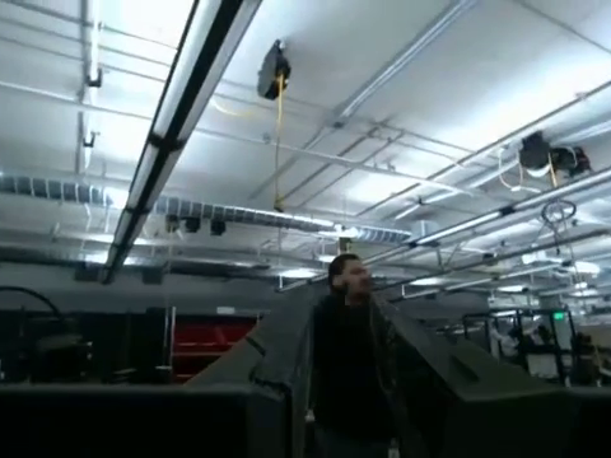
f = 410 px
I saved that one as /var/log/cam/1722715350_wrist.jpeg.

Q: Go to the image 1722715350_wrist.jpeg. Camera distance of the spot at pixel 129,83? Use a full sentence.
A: From the lens, the spot at pixel 129,83 is about 2.67 meters away.
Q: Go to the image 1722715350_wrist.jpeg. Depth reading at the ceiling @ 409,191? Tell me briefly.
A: The depth of the ceiling @ 409,191 is 4.31 meters.
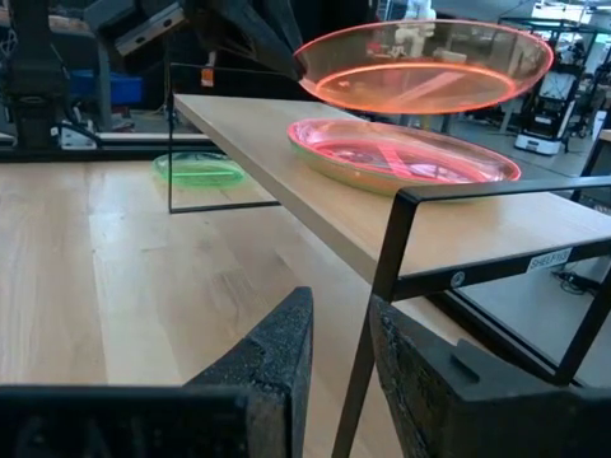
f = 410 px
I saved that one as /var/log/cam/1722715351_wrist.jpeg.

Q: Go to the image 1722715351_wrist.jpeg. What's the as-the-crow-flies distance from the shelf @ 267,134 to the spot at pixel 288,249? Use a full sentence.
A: The shelf @ 267,134 and the spot at pixel 288,249 sit about 0.16 meters from each other.
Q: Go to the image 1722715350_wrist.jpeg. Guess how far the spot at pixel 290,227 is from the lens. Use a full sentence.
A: Looking through the camera, the spot at pixel 290,227 is about 4.46 meters away.
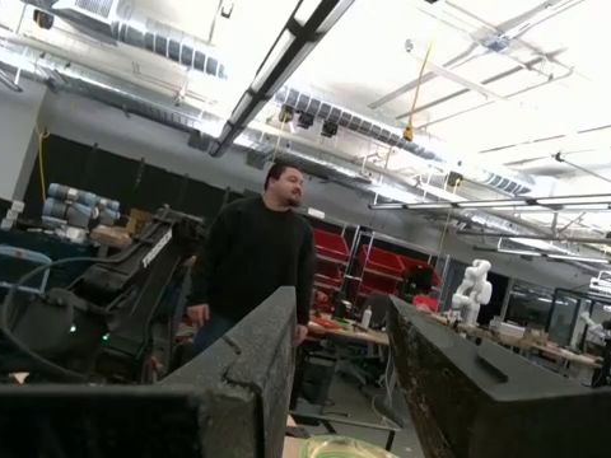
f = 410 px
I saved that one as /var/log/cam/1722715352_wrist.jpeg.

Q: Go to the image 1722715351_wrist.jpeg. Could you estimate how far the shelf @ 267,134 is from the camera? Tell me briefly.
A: The shelf @ 267,134 sits 0.34 meters from the camera.
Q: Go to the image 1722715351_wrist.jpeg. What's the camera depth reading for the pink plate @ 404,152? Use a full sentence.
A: The distance between the lens and the pink plate @ 404,152 is 0.32 meters.
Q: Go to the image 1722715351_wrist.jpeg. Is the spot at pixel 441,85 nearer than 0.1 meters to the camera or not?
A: no
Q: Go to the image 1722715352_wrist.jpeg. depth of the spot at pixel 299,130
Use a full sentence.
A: In camera coordinates, the spot at pixel 299,130 has a depth of 4.60 meters.
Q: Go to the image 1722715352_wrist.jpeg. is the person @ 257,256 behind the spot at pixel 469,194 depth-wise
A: no
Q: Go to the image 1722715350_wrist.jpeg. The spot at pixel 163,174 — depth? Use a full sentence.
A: The spot at pixel 163,174 appears at a camera distance of 2.45 meters.
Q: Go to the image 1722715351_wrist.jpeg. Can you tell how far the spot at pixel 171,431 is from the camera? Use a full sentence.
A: The estimated depth of the spot at pixel 171,431 from the camera is 0.04 meters.
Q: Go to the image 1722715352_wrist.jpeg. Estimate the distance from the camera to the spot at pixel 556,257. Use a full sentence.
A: The distance between the lens and the spot at pixel 556,257 is 5.27 meters.
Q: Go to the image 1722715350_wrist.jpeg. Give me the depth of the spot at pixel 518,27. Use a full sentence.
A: The distance between the lens and the spot at pixel 518,27 is 2.41 meters.
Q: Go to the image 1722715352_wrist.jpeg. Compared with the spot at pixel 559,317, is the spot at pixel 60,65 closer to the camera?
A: yes
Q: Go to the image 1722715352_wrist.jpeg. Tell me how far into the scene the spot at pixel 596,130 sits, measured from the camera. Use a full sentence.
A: From the lens, the spot at pixel 596,130 is about 3.44 meters away.
